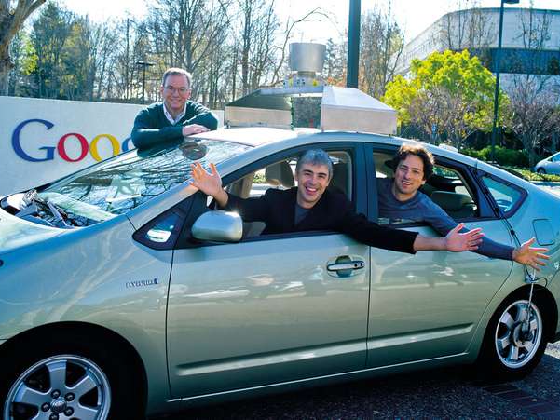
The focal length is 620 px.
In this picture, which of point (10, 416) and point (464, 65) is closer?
point (10, 416)

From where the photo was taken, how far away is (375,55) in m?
43.7

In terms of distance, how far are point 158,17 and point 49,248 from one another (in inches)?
1201

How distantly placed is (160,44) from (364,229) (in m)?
31.8

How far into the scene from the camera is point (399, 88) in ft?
123

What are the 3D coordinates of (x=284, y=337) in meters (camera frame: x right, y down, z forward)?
(0.02, 0.65, 3.15)

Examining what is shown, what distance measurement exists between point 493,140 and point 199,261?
98.3 ft

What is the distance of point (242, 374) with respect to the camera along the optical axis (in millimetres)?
3101

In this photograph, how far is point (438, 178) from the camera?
461 cm

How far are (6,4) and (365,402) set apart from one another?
13.2 metres

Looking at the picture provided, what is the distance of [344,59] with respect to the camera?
40.4 metres

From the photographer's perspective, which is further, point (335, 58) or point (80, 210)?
point (335, 58)

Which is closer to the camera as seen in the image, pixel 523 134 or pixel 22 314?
pixel 22 314

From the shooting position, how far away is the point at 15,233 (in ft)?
9.46

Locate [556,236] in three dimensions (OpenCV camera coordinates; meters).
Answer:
(1.87, 0.18, 4.18)

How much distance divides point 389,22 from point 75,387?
43422mm

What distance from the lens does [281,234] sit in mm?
3266

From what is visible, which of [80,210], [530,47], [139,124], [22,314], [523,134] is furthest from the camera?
[530,47]

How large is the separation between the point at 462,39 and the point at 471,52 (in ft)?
8.41

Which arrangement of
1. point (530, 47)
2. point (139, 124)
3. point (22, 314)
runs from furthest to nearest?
point (530, 47) > point (139, 124) > point (22, 314)

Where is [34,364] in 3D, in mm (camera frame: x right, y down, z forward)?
(-1039, 653, 2601)

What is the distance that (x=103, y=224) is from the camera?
2865 mm

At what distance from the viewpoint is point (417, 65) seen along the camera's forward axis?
1579 inches
